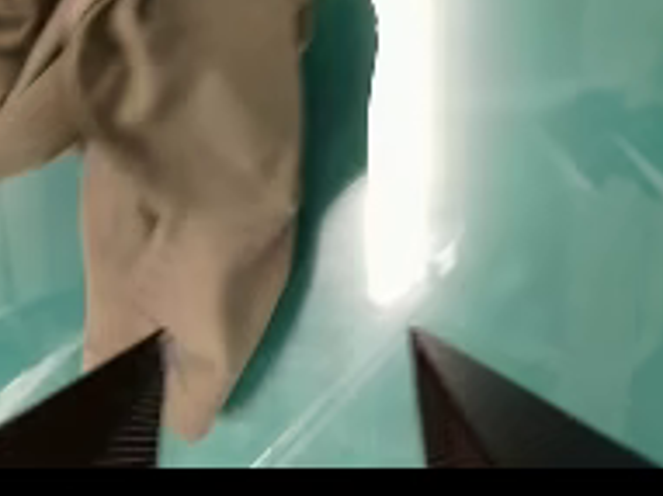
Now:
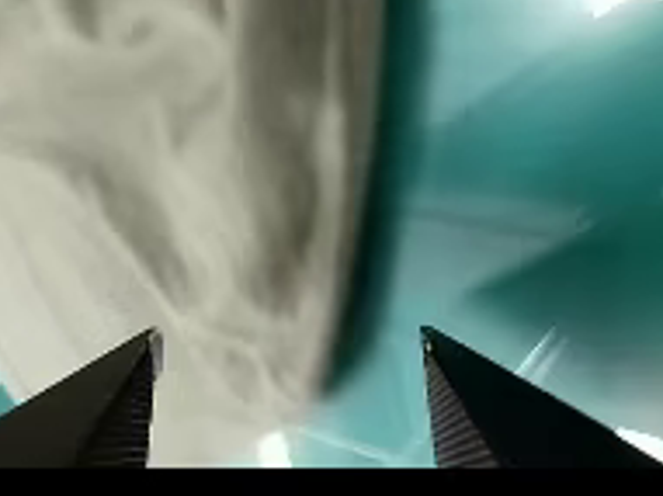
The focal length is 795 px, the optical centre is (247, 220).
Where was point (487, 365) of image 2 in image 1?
on the gripper
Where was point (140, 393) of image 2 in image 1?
on the gripper
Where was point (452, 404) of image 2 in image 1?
on the gripper
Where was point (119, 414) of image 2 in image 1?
on the gripper
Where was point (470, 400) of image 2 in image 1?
on the gripper
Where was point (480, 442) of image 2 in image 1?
on the gripper
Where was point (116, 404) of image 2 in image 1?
on the gripper
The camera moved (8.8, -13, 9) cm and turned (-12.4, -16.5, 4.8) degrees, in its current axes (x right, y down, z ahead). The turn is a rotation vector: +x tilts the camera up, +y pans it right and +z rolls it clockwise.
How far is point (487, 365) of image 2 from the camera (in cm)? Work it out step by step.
Match in image 1: it moves with the camera, so can't triangulate
Estimated depth ≈ 16.6 cm
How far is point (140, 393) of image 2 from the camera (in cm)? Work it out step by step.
Match in image 1: it moves with the camera, so can't triangulate
Estimated depth ≈ 18.0 cm
